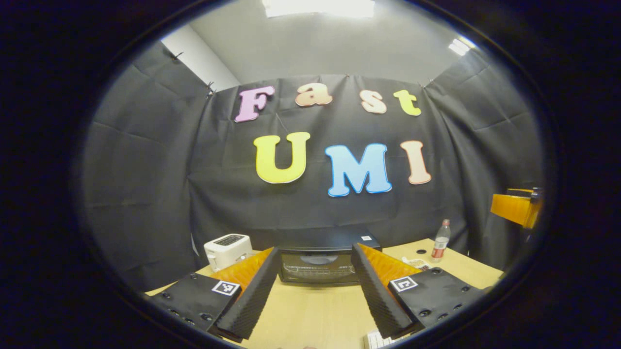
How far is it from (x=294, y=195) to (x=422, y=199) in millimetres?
789

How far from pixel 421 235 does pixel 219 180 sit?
4.355ft

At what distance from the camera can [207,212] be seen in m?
0.830

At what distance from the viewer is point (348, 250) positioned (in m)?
0.433

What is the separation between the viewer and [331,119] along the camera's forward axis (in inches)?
36.55

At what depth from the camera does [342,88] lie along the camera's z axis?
0.988 metres

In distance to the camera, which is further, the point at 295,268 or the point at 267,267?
the point at 295,268

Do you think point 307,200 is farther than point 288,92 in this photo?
No

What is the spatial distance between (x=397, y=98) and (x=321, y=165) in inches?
35.33

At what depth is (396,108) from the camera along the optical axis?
0.921 m

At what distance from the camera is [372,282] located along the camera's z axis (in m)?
0.070

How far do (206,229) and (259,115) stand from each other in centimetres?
96.3

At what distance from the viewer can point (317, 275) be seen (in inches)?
17.53

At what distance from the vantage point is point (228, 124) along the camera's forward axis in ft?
3.147

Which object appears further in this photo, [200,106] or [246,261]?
[200,106]

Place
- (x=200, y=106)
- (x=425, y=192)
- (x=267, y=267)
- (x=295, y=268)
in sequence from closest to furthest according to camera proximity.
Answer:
1. (x=267, y=267)
2. (x=295, y=268)
3. (x=425, y=192)
4. (x=200, y=106)

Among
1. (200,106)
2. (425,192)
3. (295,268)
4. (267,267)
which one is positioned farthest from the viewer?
(200,106)

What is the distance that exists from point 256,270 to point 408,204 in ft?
3.056

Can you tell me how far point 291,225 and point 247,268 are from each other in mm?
758

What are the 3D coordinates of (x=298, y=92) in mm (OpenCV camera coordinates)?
(-93, -730, 1006)

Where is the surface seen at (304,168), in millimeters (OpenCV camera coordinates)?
(-33, -58, 865)

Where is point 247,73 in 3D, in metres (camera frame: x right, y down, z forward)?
(-1.046, -1.957, 1.850)

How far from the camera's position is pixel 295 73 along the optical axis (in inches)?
76.77
